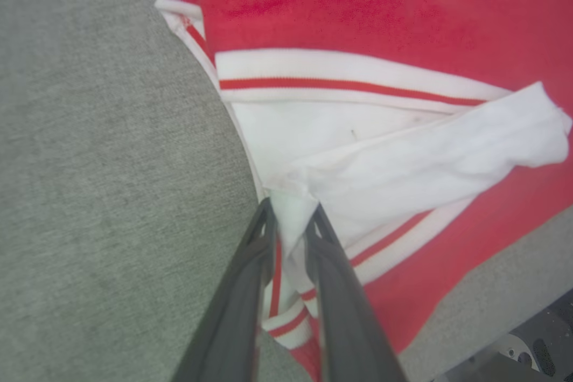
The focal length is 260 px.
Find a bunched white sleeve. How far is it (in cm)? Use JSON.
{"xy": [415, 155], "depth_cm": 11.4}
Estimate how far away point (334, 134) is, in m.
0.119
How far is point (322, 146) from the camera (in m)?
0.118
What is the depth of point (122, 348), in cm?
10.4
